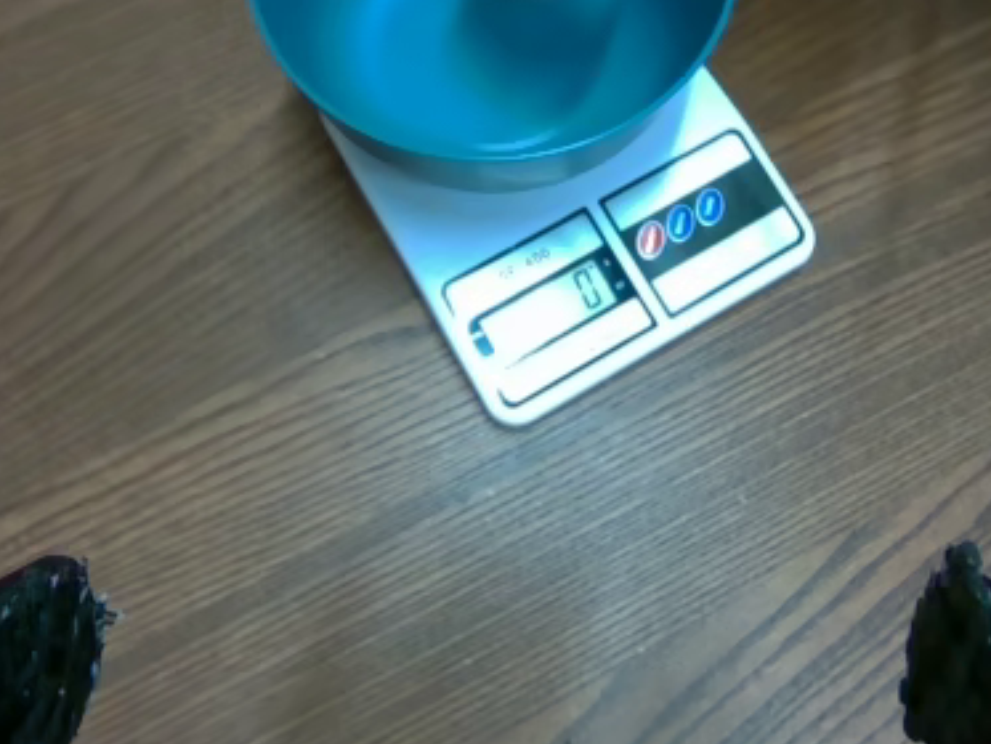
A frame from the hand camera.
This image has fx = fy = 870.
Work out how far the gripper fingertips are from the blue bowl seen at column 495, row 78. Answer: Around 11.1 inches to the blue bowl.
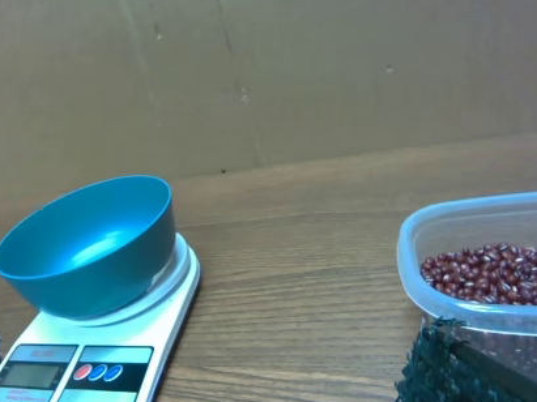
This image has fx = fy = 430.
Work out how far the gripper fingertips are from the blue bowl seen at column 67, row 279. Answer: Around 9.7 inches to the blue bowl.
